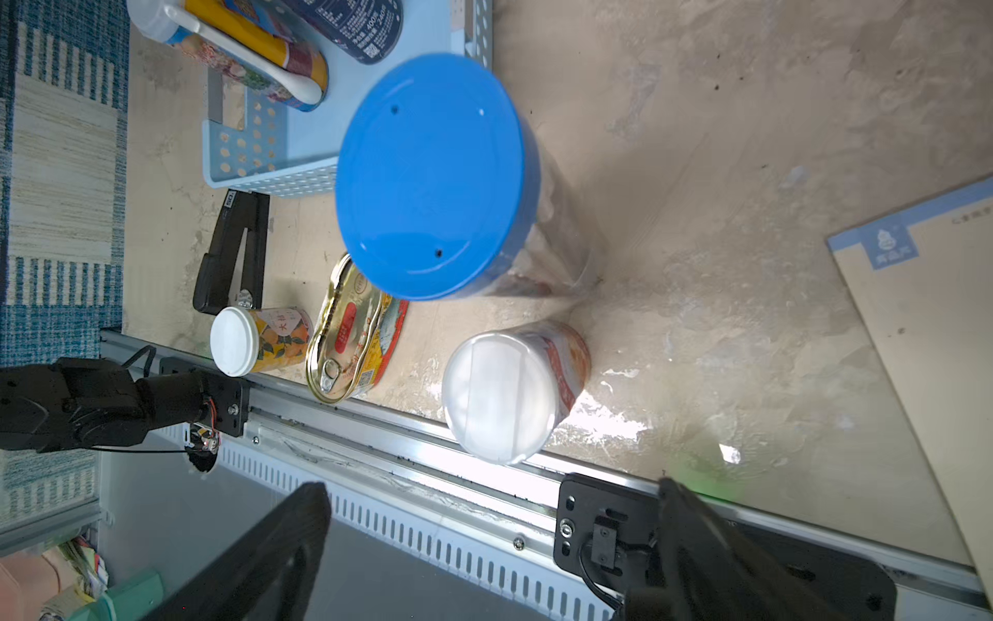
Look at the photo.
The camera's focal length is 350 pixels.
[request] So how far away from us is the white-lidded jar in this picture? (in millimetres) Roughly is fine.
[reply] 182
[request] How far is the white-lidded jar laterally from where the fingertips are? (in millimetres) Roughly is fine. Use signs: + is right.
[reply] +5
